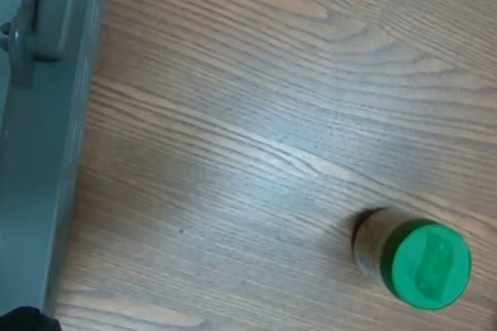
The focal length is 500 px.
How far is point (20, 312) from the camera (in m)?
0.088
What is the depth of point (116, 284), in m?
0.399
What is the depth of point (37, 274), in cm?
13.2
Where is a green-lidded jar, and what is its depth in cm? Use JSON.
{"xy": [411, 251], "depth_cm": 36.0}
